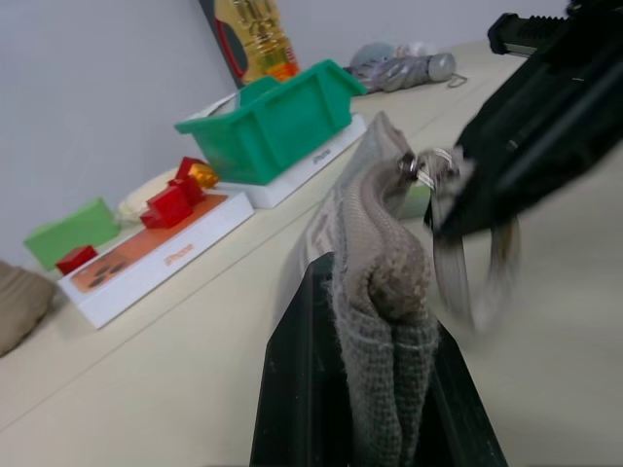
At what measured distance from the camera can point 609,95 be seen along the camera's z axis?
94 millimetres

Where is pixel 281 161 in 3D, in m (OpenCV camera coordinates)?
(-0.028, -0.072, 0.379)

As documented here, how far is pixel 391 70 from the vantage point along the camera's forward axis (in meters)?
0.569

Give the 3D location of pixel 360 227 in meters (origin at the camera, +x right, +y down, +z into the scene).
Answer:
(0.009, -0.002, 0.069)

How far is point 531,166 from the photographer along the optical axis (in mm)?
100

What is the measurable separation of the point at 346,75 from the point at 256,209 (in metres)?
0.175

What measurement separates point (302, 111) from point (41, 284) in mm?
305

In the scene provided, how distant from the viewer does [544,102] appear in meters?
0.104

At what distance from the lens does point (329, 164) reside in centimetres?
43.3

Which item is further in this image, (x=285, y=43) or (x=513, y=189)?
(x=285, y=43)

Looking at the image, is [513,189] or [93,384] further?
[93,384]

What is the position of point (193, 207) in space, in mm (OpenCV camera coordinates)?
(-122, -29, 404)

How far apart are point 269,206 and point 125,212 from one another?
0.781 ft

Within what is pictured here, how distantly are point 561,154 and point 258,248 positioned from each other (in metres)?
0.259

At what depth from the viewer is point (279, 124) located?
14.80 inches

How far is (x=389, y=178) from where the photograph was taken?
3.81 inches

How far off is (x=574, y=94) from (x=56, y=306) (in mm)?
447

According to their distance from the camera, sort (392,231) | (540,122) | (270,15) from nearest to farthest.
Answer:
(392,231) → (540,122) → (270,15)

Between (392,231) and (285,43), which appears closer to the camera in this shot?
(392,231)

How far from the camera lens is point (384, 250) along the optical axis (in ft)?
0.199

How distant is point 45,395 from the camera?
10.21 inches

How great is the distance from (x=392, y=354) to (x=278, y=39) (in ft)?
2.042

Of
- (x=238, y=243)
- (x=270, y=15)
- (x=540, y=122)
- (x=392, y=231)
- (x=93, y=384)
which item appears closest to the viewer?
(x=392, y=231)
